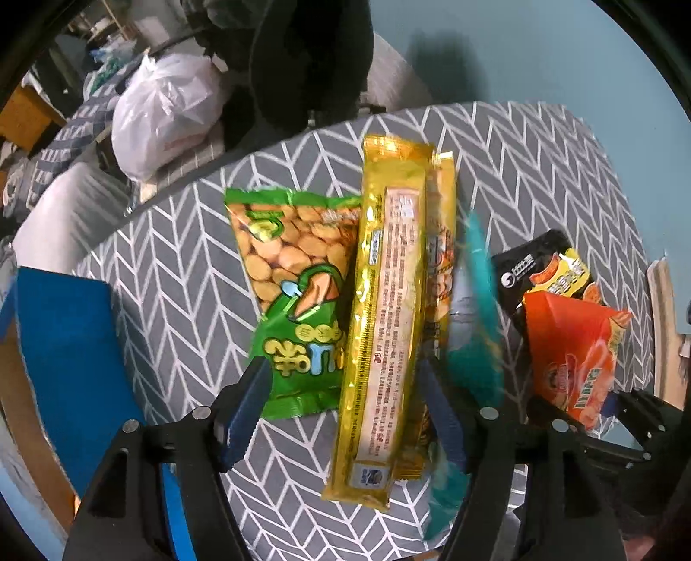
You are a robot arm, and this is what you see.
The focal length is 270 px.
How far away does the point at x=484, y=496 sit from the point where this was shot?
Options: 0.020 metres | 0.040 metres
0.040 metres
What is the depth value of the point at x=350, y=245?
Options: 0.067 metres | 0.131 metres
0.131 metres
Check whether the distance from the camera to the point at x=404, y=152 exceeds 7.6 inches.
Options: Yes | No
No
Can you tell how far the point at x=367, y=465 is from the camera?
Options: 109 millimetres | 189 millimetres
109 millimetres
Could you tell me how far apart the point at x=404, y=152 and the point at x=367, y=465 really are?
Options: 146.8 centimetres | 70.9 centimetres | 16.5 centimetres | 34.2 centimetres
16.5 centimetres
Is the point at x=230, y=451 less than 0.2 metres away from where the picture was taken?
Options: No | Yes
Yes
